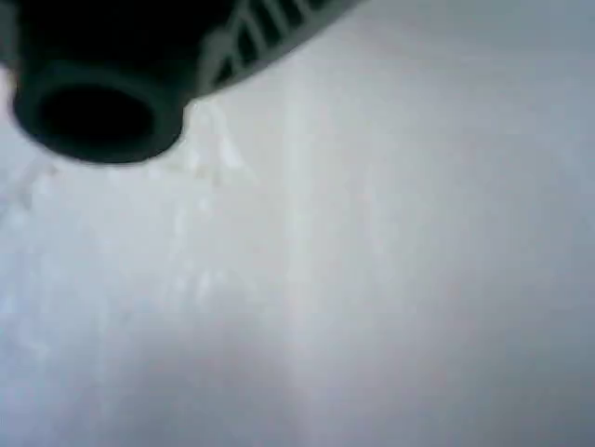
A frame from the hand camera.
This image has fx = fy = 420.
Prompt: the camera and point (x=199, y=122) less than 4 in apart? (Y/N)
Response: N.

